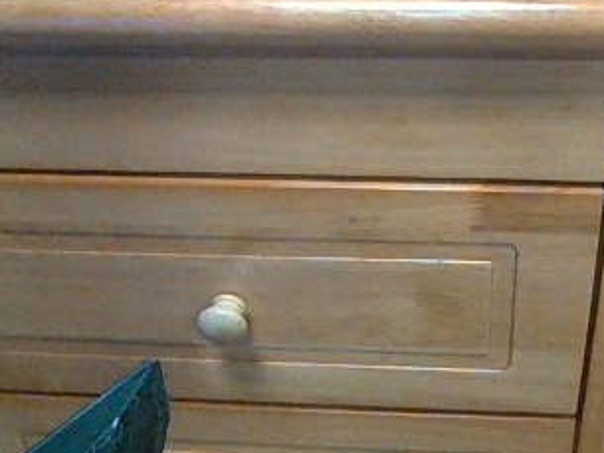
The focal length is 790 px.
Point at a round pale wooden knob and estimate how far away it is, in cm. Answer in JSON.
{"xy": [224, 323], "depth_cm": 40.0}
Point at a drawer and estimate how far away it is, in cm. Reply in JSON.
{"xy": [387, 295], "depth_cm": 39.9}
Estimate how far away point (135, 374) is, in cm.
9.4
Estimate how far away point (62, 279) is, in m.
0.408
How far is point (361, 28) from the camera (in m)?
0.313
